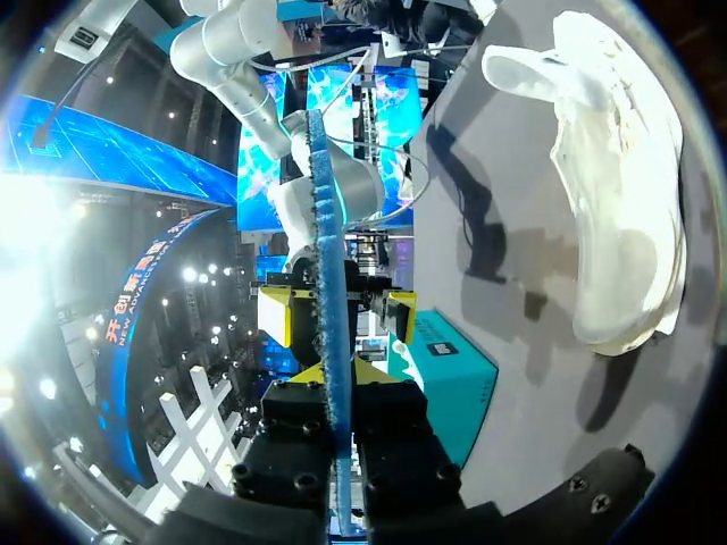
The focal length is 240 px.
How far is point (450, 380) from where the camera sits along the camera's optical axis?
0.331 metres

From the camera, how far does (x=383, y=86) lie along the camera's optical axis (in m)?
1.968

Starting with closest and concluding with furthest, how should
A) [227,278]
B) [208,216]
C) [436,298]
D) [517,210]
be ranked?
[517,210]
[436,298]
[208,216]
[227,278]

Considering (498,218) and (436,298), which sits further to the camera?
(436,298)

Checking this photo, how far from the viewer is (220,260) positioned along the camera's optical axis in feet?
18.072

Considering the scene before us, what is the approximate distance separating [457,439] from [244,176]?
8.885 feet

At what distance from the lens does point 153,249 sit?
11.603ft

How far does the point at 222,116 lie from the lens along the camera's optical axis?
178.92 inches

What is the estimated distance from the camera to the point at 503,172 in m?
0.307

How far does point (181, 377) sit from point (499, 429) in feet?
19.619

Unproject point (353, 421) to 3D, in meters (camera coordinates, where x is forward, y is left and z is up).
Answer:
(0.070, 0.001, -0.050)

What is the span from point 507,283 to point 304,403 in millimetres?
365

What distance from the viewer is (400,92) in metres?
1.983

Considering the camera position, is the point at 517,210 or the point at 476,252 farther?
the point at 476,252

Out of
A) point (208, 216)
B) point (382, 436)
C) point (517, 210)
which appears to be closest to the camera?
point (382, 436)

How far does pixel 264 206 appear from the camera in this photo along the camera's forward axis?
2.335 metres

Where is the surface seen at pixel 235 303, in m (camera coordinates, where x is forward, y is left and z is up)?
(6.108, 3.372, -0.890)

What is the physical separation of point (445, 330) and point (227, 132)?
22.207 feet

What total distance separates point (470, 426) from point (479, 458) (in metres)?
0.089

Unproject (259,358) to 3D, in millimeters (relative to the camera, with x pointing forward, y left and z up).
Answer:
(6688, 2987, -2671)

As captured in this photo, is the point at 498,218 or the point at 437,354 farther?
the point at 437,354

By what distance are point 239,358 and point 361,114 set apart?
266.52 inches

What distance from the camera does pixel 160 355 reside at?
3.543 meters
